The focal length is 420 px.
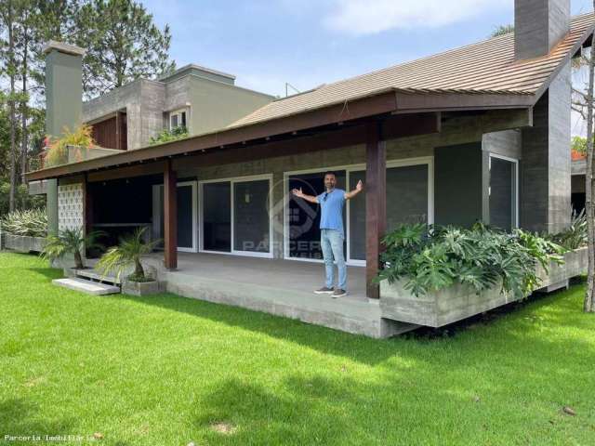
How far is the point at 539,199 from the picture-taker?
7.70m

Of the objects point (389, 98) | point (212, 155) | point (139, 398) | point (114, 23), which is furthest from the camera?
point (114, 23)

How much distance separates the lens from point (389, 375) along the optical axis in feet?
12.2

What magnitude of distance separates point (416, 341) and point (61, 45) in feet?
48.0

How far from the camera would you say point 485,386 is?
11.5 ft

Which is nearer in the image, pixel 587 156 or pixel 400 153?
pixel 587 156

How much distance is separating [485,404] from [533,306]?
418cm

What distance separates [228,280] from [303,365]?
3138mm

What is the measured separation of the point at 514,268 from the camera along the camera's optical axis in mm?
4809

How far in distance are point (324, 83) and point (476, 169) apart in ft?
28.5

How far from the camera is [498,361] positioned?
4109 millimetres

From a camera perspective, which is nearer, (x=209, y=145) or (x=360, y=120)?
(x=360, y=120)

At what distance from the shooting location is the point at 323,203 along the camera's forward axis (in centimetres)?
554

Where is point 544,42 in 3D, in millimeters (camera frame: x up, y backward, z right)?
(3048, -7156, 4161)

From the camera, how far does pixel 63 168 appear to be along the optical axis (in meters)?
10.2

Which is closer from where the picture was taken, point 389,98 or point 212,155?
point 389,98

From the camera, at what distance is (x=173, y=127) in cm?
1600

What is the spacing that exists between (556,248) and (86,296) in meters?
7.73

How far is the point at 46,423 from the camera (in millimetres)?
2928

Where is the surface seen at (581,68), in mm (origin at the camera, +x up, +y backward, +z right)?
(3307, -9070, 6068)

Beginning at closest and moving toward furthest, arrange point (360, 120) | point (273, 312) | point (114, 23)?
1. point (360, 120)
2. point (273, 312)
3. point (114, 23)

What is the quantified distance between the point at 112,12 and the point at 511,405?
28.2 meters

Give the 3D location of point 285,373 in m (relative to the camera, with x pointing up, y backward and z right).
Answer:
(-1.33, -3.77, -0.10)
